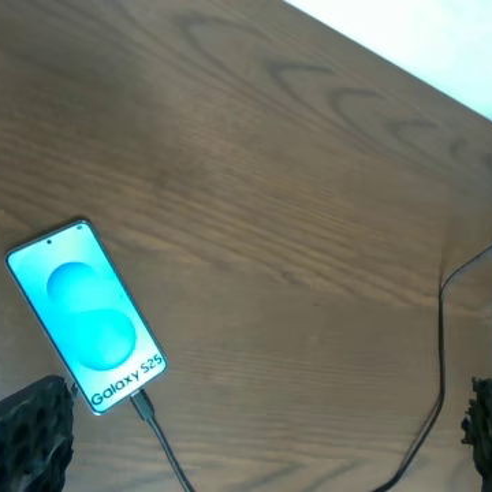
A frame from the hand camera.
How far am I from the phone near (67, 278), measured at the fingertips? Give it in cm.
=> About 30.3 cm straight-line.
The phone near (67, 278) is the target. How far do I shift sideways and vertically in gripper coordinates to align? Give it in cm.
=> You'd move 16.1 cm to the left and 10.5 cm down.
